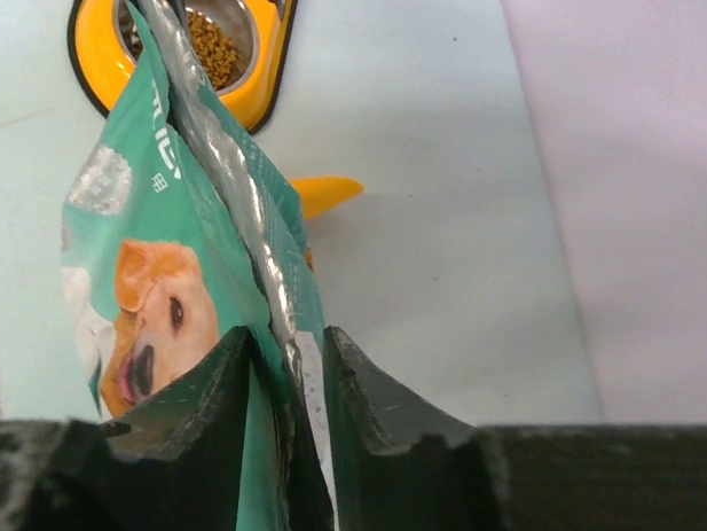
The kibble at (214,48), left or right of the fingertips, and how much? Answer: left 7.5 cm
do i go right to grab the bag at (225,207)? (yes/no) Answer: no
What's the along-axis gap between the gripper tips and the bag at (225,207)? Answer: 3.2 cm
